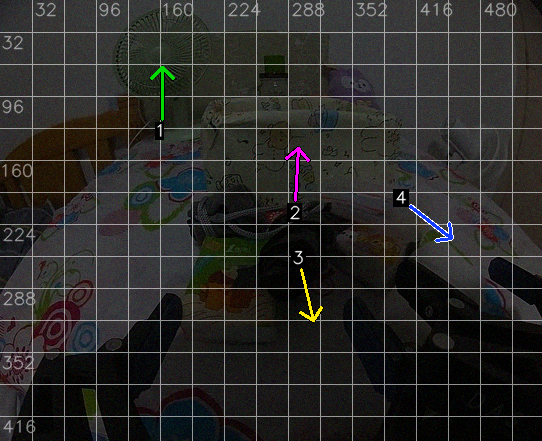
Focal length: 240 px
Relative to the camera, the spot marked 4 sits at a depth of 19.5 cm.
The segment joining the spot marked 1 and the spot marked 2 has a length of 37.4 cm.
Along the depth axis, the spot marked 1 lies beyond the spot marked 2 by 16.4 cm.
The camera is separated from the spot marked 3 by 13.4 cm.
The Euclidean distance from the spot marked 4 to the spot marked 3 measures 17.9 cm.
